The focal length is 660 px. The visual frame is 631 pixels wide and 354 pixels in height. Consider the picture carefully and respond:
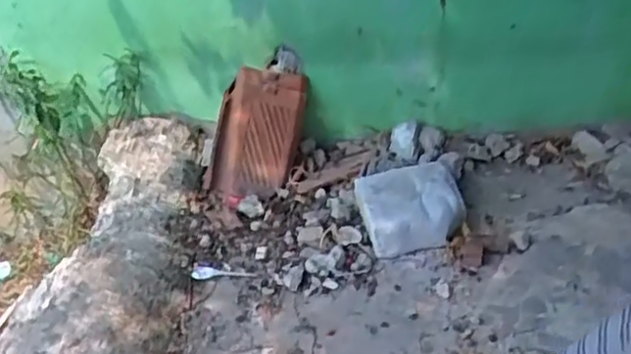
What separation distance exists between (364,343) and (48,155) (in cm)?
117.5

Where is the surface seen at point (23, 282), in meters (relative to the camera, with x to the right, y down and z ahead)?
(-0.895, 0.322, 2.029)

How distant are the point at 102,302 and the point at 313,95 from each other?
800mm

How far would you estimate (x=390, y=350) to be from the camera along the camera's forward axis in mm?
1326

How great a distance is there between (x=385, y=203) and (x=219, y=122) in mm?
516

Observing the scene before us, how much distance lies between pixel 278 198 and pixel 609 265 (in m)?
0.785

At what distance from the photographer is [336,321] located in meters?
1.391

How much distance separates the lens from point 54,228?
2151 millimetres

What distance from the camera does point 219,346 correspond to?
4.499ft

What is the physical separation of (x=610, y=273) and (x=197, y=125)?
1.130 metres

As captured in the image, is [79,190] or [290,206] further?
[79,190]

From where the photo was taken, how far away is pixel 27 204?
7.073 feet

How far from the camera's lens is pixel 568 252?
1.458 m

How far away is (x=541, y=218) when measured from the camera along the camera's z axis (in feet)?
5.139

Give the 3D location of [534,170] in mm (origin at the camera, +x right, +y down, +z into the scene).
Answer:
(576, -17, 1743)

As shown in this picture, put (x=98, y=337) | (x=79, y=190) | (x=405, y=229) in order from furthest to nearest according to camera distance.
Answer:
(x=79, y=190) > (x=405, y=229) > (x=98, y=337)

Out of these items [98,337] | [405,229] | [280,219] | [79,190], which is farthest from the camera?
[79,190]

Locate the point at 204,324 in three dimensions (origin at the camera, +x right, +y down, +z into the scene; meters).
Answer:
(-0.237, 0.314, 1.411)

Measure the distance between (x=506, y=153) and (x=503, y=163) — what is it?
3.9 cm

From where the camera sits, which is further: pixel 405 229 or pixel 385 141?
pixel 385 141

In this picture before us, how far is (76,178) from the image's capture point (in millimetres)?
2011

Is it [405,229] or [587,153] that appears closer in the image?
[405,229]

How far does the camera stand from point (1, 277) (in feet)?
6.846
